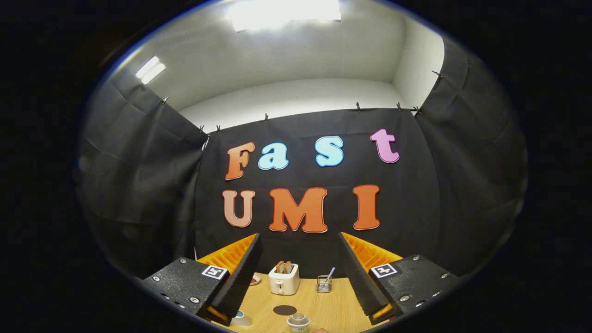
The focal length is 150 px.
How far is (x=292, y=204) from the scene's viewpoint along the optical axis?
839 mm

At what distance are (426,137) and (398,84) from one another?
1.69m

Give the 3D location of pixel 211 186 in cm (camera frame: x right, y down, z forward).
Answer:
(-69.7, 12.9, 104.8)

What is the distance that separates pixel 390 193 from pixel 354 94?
1759 mm

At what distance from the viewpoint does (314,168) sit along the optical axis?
0.91 m

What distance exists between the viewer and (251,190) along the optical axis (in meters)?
0.95

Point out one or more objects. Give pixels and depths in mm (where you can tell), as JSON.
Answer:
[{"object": "dark round coaster", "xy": [285, 309]}, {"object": "white toaster", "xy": [284, 279], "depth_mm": 490}, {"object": "small wire holder", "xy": [324, 283]}, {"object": "small plate", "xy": [256, 278], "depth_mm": 639}, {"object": "wooden table", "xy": [323, 309]}, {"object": "cup", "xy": [241, 316]}]

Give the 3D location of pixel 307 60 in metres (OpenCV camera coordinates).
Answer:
(0.113, -1.874, 1.632)

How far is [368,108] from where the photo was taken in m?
1.02

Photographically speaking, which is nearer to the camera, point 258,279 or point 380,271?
point 380,271

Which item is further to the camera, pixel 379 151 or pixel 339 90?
pixel 339 90

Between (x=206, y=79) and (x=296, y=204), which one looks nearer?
(x=296, y=204)

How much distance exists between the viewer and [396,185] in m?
0.75

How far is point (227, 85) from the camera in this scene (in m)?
1.96

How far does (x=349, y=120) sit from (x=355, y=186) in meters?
0.57

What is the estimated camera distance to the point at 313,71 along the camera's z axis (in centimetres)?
186.2

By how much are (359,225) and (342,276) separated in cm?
36.1

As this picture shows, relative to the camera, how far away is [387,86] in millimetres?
1789
